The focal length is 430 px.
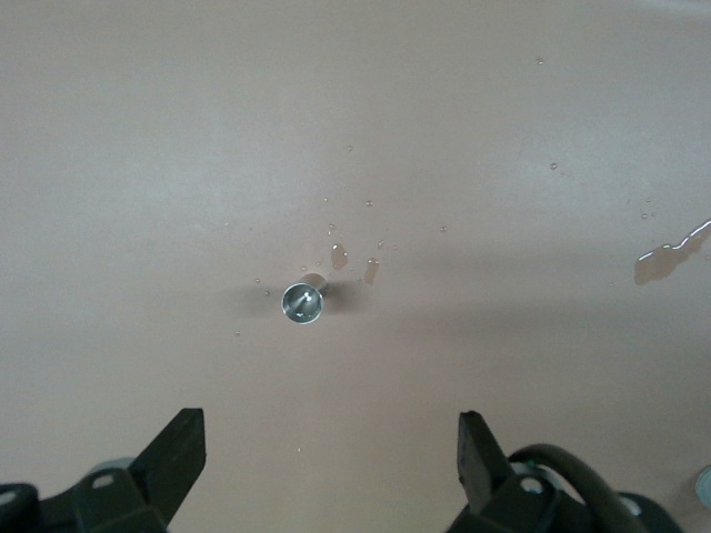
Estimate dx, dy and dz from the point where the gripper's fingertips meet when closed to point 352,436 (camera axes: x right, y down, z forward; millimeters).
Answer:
(1, 186, 480)

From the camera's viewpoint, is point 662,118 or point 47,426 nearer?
point 662,118

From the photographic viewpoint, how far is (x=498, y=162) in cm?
59.7

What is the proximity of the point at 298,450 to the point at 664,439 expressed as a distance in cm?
55.7

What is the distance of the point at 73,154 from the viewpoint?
591mm

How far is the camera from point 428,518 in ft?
2.168

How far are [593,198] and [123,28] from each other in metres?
0.685

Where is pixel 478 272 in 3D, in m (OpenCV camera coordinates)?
(0.170, 0.002, 0.615)

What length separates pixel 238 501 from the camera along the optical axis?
2.150 feet

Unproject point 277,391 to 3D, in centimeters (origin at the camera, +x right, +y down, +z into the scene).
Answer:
(-12.1, 17.7, 63.5)

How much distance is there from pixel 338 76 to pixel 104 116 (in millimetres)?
325

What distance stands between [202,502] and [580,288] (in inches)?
25.65

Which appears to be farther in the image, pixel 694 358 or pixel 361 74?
pixel 694 358

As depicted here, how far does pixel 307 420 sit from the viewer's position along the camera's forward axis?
0.640 metres

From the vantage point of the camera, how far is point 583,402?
0.641 metres

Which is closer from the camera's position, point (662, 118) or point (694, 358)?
point (662, 118)

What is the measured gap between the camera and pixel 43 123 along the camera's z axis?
1.923 ft

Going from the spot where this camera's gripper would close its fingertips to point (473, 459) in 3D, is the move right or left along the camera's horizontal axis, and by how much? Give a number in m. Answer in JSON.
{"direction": "right", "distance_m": 0.045}

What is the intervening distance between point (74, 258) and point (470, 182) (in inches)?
22.46

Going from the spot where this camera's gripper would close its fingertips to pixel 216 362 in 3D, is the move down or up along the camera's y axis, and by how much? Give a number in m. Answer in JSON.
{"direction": "down", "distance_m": 0.071}

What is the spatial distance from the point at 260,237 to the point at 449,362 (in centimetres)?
32.8

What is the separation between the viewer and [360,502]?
65.7cm

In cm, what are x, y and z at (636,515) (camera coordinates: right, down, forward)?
(6.1, 5.4, 9.3)

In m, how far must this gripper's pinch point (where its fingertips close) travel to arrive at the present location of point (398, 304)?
0.461

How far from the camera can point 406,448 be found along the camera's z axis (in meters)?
0.647
